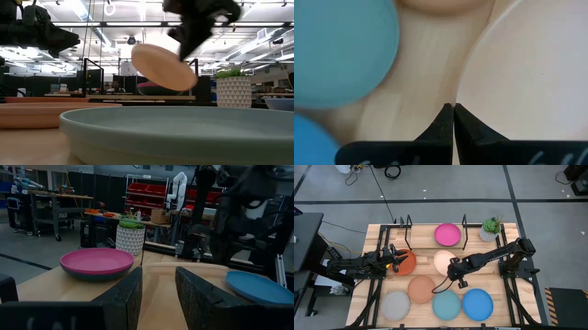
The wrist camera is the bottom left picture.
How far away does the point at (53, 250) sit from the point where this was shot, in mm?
2934 millimeters
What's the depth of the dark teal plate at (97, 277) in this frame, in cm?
35.8 centimeters
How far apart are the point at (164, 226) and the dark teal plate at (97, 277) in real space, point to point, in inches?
95.4 inches
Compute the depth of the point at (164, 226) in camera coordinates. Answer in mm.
2696 millimeters
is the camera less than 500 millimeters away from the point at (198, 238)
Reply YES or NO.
NO
